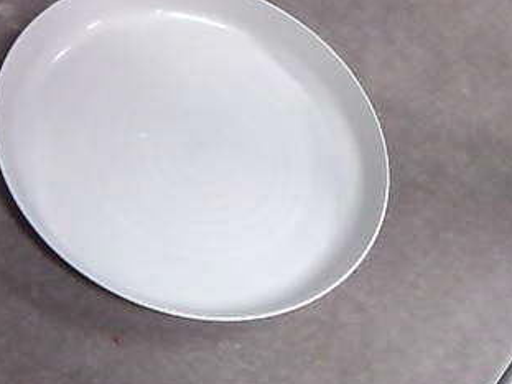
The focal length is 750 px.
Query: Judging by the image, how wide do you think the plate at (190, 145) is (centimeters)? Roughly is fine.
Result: Looks like 19 cm.
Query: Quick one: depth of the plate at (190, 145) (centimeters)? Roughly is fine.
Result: Maybe 37 cm.
